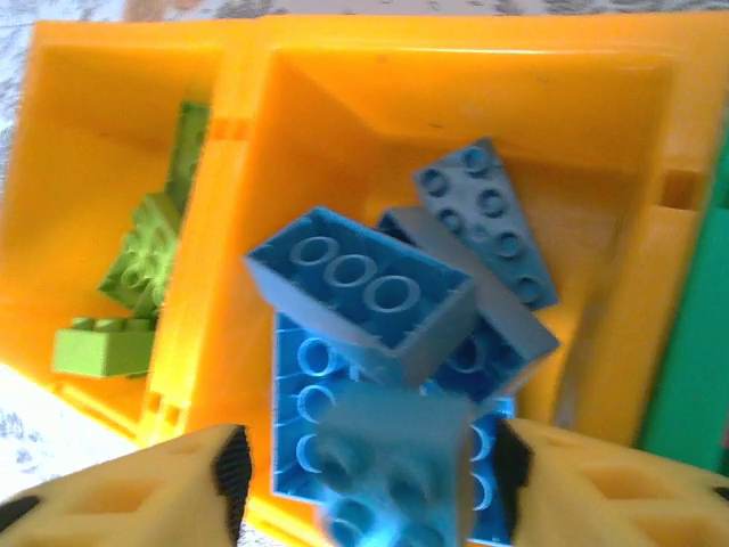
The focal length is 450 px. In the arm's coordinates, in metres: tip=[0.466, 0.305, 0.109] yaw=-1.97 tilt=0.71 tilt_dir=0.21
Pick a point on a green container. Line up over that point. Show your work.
Green container: pixel (684, 377)
Where the gripper would land: (373, 442)
Gap right in the picture ≈ 0.057 m
Gap up in the picture ≈ 0.014 m
Picture right, in the arm's axes = (cos(yaw), sin(yaw)) = (cos(-1.97), sin(-1.97)) = (-0.389, -0.921)
Picture up, in the arm's axes = (-sin(yaw), cos(yaw)) = (0.921, -0.389)
Move = gap right · picture right + gap up · picture up = 0.057 · (-0.389, -0.921) + 0.014 · (0.921, -0.389) = (-0.009, -0.058) m
Target = tip + move = (0.466, 0.305) + (-0.009, -0.058) = (0.457, 0.247) m
Distance to move = √((-0.009)² + (-0.058)²) = 0.059 m
Lined up to begin with (within 0.02 m)? 0.059 ≥ 0.02, so no
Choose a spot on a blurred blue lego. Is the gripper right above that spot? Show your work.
Blurred blue lego: pixel (394, 451)
Where the gripper would land: (373, 442)
Gap right in the picture ≈ 0.005 m
Gap up in the picture ≈ -0.001 m
Picture right, in the arm's axes = (cos(yaw), sin(yaw)) = (cos(-1.97), sin(-1.97)) = (-0.389, -0.921)
Picture up, in the arm's axes = (-sin(yaw), cos(yaw)) = (0.921, -0.389)
Move = gap right · picture right + gap up · picture up = 0.005 · (-0.389, -0.921) + (-0.001) · (0.921, -0.389) = (-0.003, -0.004) m
Target = tip + move = (0.466, 0.305) + (-0.003, -0.004) = (0.463, 0.301) m
Distance to move = √((-0.003)² + (-0.004)²) = 0.005 m
Lined up (within 0.02 m)? 0.005 < 0.02, so yes
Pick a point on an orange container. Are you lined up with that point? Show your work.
Orange container: pixel (455, 45)
Where the gripper would land: (373, 442)
Gap right in the picture ≈ 0.018 m
Gap up in the picture ≈ 0.091 m
Picture right, in the arm's axes = (cos(yaw), sin(yaw)) = (cos(-1.97), sin(-1.97)) = (-0.389, -0.921)
Picture up, in the arm's axes = (-sin(yaw), cos(yaw)) = (0.921, -0.389)
Move = gap right · picture right + gap up · picture up = 0.018 · (-0.389, -0.921) + 0.091 · (0.921, -0.389) = (0.077, -0.052) m
Target = tip + move = (0.466, 0.305) + (0.077, -0.052) = (0.543, 0.253) m
Distance to move = √(0.077² + (-0.052)²) = 0.093 m
Lined up (within 0.02 m)? 0.093 ≥ 0.02, so no
